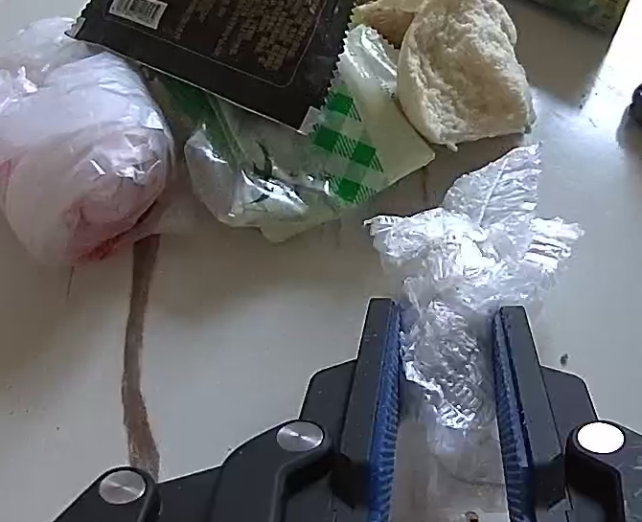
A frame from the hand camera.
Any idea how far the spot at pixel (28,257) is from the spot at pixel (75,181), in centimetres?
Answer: 3.7 centimeters
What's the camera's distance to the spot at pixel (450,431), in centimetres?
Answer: 11.4 centimeters
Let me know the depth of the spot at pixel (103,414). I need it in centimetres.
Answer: 15.1 centimeters
